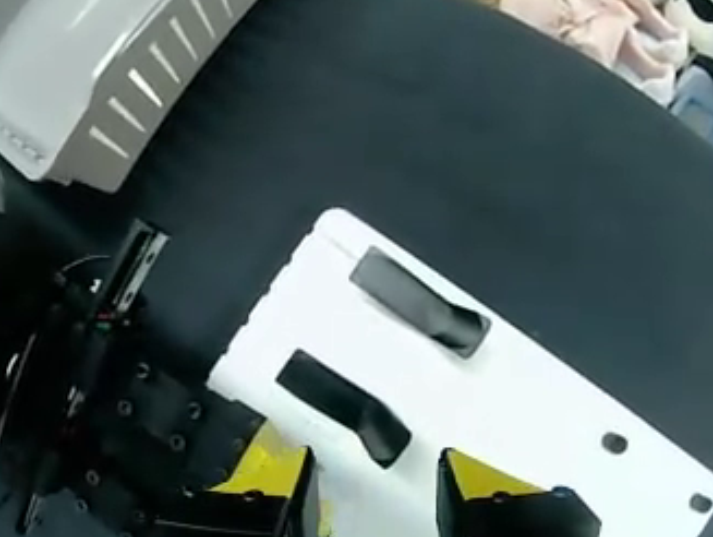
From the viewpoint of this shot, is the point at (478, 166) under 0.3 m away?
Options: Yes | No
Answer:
Yes
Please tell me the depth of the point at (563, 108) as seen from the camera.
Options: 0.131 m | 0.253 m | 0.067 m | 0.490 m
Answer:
0.253 m
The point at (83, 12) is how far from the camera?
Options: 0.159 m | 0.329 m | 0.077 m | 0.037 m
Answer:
0.329 m
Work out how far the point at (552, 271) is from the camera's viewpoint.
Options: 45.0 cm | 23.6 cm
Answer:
23.6 cm
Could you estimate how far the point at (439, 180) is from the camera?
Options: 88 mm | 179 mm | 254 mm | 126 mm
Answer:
254 mm
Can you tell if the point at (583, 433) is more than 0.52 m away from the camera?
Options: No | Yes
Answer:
No
